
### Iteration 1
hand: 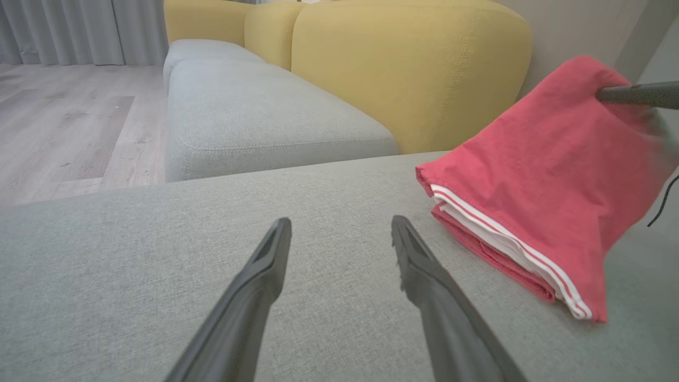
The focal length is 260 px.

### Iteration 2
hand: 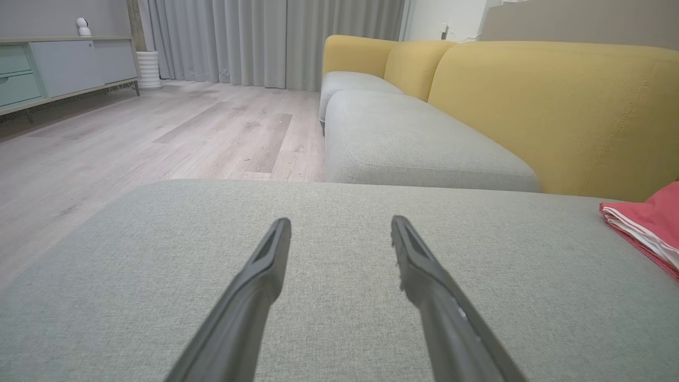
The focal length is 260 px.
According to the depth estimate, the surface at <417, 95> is 66.5 in from the camera.
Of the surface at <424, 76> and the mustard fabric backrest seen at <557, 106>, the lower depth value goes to the mustard fabric backrest seen at <557, 106>.
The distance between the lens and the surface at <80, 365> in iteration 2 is 6.7 in.
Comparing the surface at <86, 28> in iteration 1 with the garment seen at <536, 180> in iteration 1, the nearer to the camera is the garment seen at <536, 180> in iteration 1.
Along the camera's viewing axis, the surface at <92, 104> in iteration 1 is 61.9 in out.
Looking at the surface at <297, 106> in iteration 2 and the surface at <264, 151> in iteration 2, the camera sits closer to the surface at <264, 151> in iteration 2.
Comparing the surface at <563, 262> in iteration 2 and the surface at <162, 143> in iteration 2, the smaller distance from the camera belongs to the surface at <563, 262> in iteration 2.
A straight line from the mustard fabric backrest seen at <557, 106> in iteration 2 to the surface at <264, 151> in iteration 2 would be 52.4 in long.
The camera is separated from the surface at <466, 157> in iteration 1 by 10.2 in.
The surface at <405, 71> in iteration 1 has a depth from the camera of 28.7 in.
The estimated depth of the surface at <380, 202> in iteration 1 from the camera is 12.4 in.
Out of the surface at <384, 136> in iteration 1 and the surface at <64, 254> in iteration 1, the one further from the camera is the surface at <384, 136> in iteration 1.
